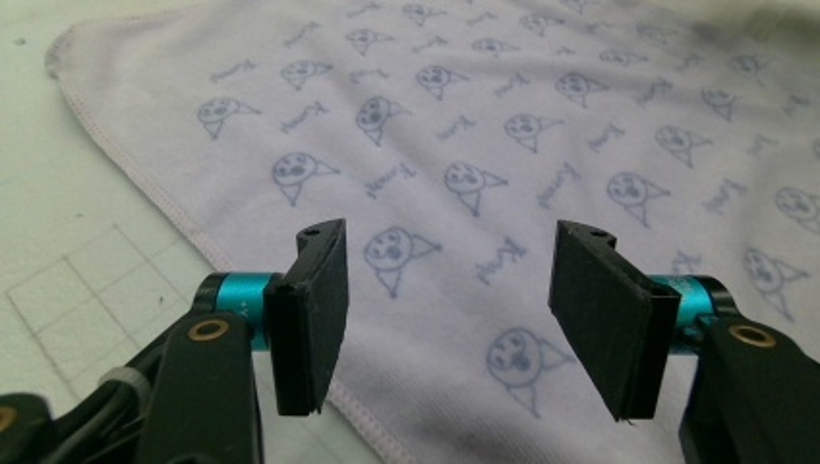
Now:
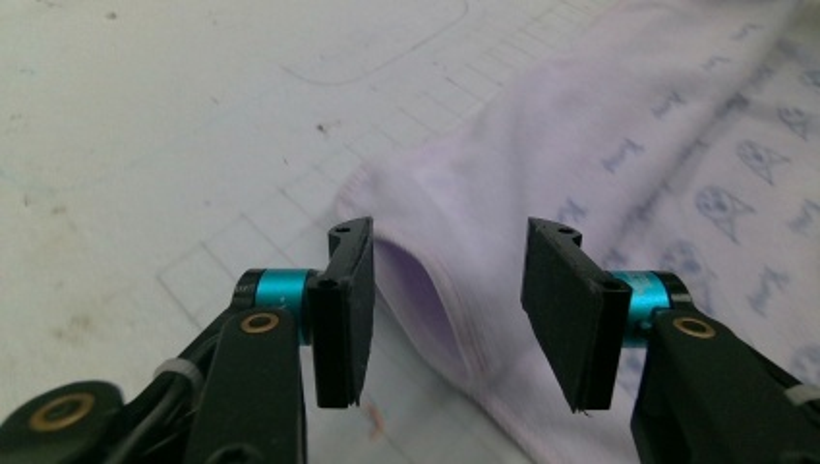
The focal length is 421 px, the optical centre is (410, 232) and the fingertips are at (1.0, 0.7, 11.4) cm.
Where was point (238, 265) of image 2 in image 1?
[99, 278]
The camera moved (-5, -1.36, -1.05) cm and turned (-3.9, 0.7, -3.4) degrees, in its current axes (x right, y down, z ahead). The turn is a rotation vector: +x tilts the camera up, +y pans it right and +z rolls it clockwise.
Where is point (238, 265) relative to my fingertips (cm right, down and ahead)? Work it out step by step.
Match in image 1: (99, 278)
Lens distortion: small
Without the rotation = (99, 278) rotated by (3.9, -0.7, 3.4) degrees = (91, 231)
Parallax in x = 91 - 238 = -147 px
Pixels from centre = 91 - 410 = -319 px
Depth = (focal length * move right - pixels from centre * move ahead) / parallax = (421 * (-5) - (-319) * (-1.05)) / (-147) = (-2105 - 334.95) / (-147) = -2439.95 / (-147) = 16.6 cm
Right of the camera = (x - centre x) * depth / focal length = (238 - 410) * 16.6 / 421 = -6.8 cm
Down from the camera = (y - centre y) * depth / focal length = (265 - 232) * 16.6 / 421 = 1.3 cm
Offset = (right, down, depth) - fingertips = (-6.8, 1.3, 16.6) - (1.0, 0.7, 11.4) = (-7.8, 0.6, 5.2) cm
Would closing now pinch that exact spot? no
